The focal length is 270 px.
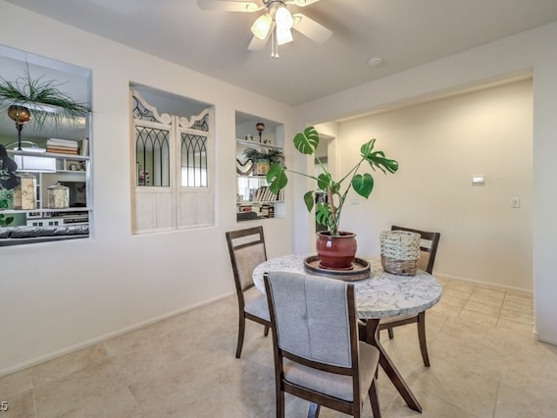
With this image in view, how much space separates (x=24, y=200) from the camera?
182 centimetres

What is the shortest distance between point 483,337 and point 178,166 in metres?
3.16

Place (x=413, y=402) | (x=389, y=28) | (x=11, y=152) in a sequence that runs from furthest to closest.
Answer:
(x=389, y=28) → (x=11, y=152) → (x=413, y=402)

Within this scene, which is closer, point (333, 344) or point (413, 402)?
point (333, 344)

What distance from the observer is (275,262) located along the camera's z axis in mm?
1878

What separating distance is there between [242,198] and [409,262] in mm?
2637

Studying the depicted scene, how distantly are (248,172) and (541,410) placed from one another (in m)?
3.17

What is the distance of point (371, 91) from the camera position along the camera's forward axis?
3184mm

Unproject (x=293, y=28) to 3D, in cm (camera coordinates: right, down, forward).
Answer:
(11, -133, 201)

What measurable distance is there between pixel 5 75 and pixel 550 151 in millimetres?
5218

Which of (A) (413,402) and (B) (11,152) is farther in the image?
(B) (11,152)

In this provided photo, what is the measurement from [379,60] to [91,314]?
11.2 ft

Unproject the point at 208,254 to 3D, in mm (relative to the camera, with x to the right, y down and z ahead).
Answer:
(-790, 507, 2966)

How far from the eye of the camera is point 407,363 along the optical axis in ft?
6.40

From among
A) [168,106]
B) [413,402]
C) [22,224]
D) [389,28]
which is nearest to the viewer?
[413,402]

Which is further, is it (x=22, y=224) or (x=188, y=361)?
(x=22, y=224)

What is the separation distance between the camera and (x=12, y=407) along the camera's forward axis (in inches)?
57.8

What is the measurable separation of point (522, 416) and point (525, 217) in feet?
8.60

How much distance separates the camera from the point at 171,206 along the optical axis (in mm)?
2730

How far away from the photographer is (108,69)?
2.18 metres

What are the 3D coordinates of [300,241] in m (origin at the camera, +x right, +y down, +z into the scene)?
(0.32, 0.49, 4.04)

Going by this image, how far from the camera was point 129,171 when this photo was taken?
2.33 m

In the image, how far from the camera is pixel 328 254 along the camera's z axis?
1.59 meters
